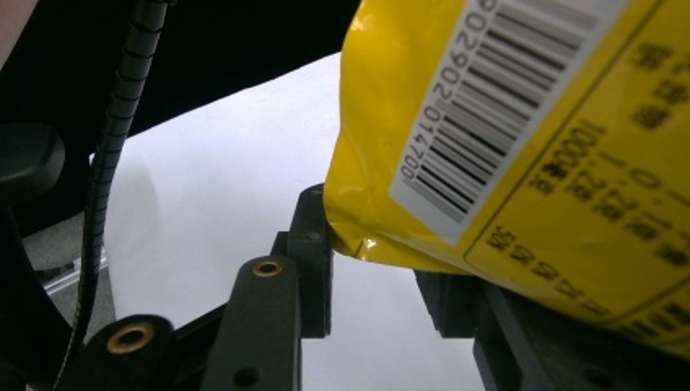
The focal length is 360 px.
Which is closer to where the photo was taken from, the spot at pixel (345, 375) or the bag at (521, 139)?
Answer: The bag at (521, 139)
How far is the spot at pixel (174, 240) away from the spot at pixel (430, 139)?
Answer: ~27.0 cm
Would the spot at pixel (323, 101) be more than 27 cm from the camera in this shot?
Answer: Yes
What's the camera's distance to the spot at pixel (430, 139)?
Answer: ~6.0 cm
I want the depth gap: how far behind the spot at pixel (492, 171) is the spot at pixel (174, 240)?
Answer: ~22.6 cm
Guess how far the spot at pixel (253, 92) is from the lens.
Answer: ~41.5 cm
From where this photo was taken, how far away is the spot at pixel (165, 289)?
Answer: ~25.0 cm
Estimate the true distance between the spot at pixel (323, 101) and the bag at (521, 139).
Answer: ~35.0 cm
